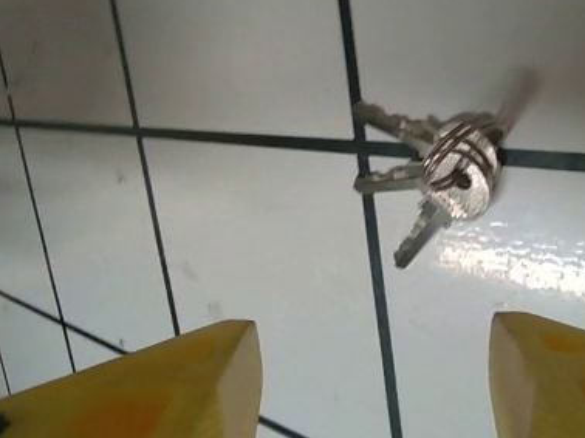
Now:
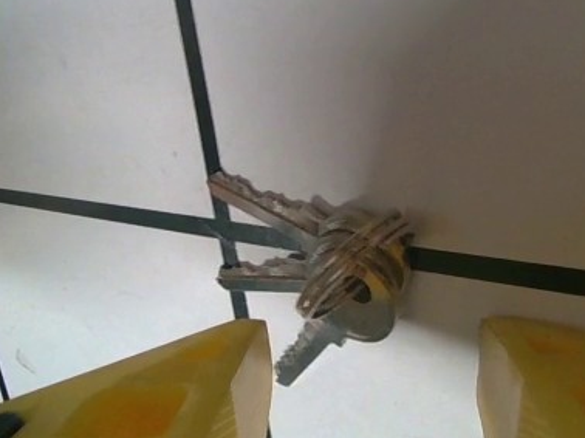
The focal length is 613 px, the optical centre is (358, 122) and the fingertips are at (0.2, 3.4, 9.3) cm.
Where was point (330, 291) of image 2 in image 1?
[441, 179]
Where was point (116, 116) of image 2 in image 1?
[283, 65]
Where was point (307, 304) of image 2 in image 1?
[422, 197]
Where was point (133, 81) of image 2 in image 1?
[298, 36]
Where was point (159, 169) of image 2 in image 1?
[313, 104]
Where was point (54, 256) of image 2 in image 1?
[224, 181]
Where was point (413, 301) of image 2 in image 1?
[503, 189]
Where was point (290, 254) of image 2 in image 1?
[410, 160]
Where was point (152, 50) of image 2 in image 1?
[314, 12]
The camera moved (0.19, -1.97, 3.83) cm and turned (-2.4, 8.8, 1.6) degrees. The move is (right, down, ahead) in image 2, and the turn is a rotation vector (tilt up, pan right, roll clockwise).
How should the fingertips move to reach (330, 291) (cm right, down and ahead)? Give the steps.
Match in image 1: (441, 179)
Lens distortion: small
Without the rotation = (441, 179) rotated by (2.4, -8.8, -1.6) degrees = (347, 152)
Parallax in y = 152 − 291 = -139 px
Pixels from centre = 152 − 122 = 30 px
Depth = (focal length × move down − pixels from centre × move ahead) / parallax = (613 × (-1.97) − 30 × 3.83) / (-139) = (-1207.61 − 114.9) / (-139) = -1322.51 / (-139) = 9.5 cm
Right of the camera = (x − centre x) × depth / focal length = (330 − 358) × 9.5 / 613 = -0.4 cm
Down from the camera = (y − centre y) × depth / focal length = (291 − 122) × 9.5 / 613 = 2.6 cm
From the fingertips = (right, down, depth) − fingertips = (-0.4, 2.6, 9.5) − (0.2, 3.4, 9.3) = (-0.6, -0.8, 0.2) cm
If I closed now, would that point be between the fingertips? maybe
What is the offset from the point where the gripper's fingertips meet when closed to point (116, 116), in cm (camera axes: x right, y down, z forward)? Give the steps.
Match in image 1: (283, 65)
Lens distortion: small
Without the rotation = (283, 65) rotated by (2.4, -8.8, -1.6) degrees = (182, 40)
Parallax in y = 40 − 116 = -76 px
Pixels from centre = 40 − 122 = -82 px
Depth = (focal length × move down − pixels from centre × move ahead) / parallax = (613 × (-1.97) − (-82) × 3.83) / (-76) = (-1207.61 − (-314.06)) / (-76) = -893.55 / (-76) = 11.8 cm
Right of the camera = (x − centre x) × depth / focal length = (116 − 358) × 11.8 / 613 = -4.7 cm
Down from the camera = (y − centre y) × depth / focal length = (116 − 122) × 11.8 / 613 = -0.1 cm
From the fingertips = (right, down, depth) − fingertips = (-4.7, -0.1, 11.8) − (0.2, 3.4, 9.3) = (-4.9, -3.5, 2.5) cm
If I closed now, would that point be between the fingertips? no
